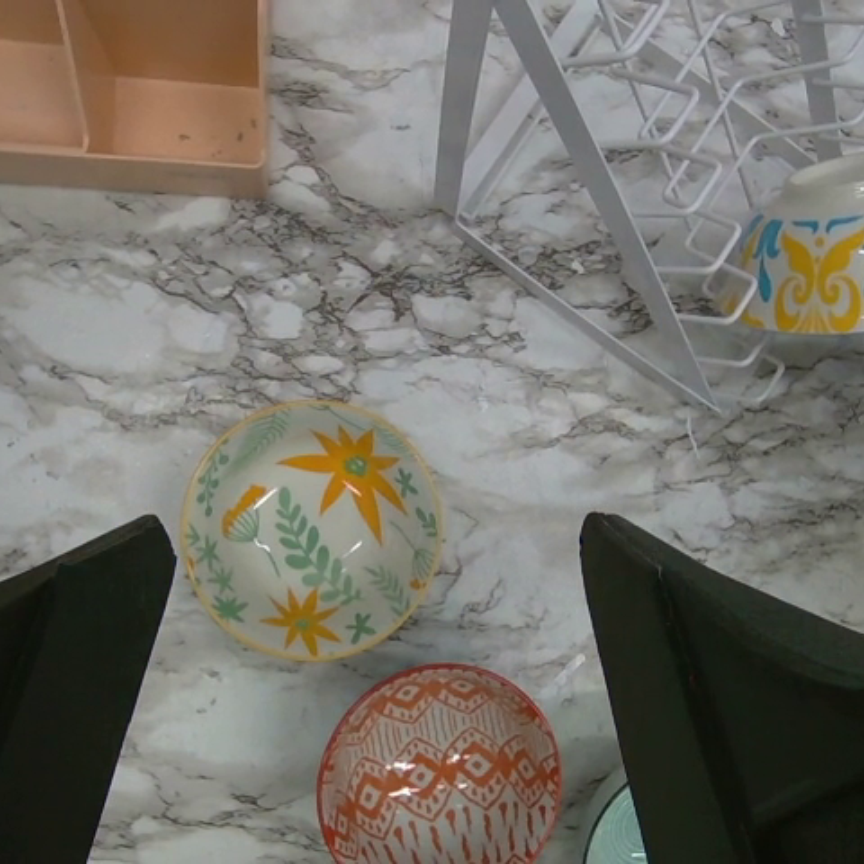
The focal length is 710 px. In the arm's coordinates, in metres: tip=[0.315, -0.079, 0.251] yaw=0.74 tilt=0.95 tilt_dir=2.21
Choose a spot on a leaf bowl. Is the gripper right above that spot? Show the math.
Leaf bowl: pixel (308, 528)
Where the gripper would land: (332, 504)
Error right in the picture ≈ -0.013 m
Error up in the picture ≈ -0.013 m
Picture right, in the arm's axes = (cos(yaw), sin(yaw)) = (cos(0.74), sin(0.74)) = (0.738, 0.674)
Picture up, in the arm's axes = (-sin(yaw), cos(yaw)) = (-0.674, 0.738)
Move = error right × picture right + error up × picture up = -0.013 × (0.738, 0.674) + (-0.013) × (-0.674, 0.738) = (-0.001, -0.018) m
Goal = tip + move = (0.315, -0.079) + (-0.001, -0.018) = (0.314, -0.097) m
Distance to move = √((-0.001)² + (-0.018)²) = 0.018 m
Lined up (within 0.02 m)? 0.018 < 0.02, so yes
